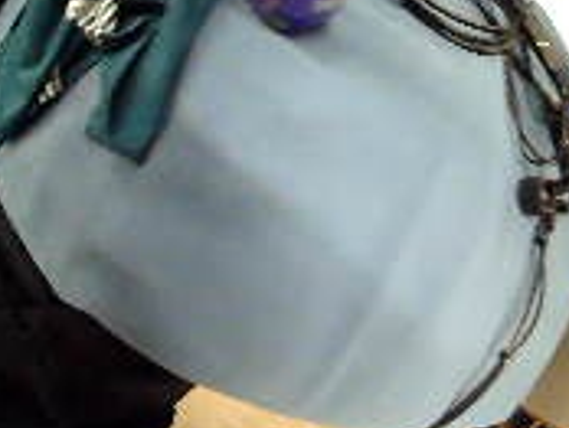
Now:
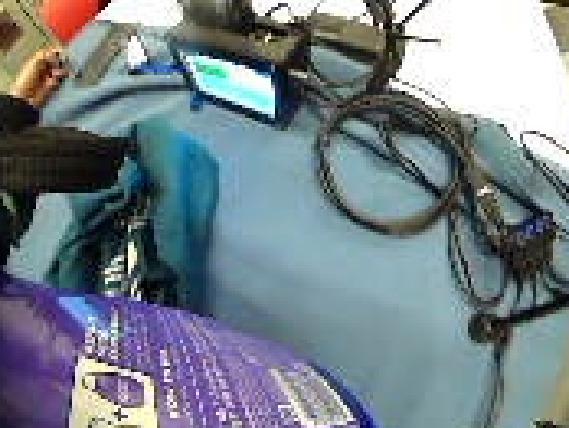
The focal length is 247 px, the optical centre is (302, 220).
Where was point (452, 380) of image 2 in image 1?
[498, 248]
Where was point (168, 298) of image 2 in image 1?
[151, 24]
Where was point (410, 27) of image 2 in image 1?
out of view
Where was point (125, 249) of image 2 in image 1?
out of view
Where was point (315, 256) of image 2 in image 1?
[362, 24]
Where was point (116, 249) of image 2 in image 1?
out of view
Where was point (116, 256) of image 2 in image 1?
out of view
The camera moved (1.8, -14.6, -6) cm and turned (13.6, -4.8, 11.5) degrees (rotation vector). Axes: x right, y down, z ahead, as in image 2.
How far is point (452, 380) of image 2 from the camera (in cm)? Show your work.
Same point in image 1: (498, 248)
Lens distortion: too large to triangulate
Depth by eye ≈ 20.8 cm
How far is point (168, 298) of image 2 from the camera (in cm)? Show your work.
Same point in image 1: (151, 24)
Lens distortion: too large to triangulate
Depth by eye ≈ 20.3 cm
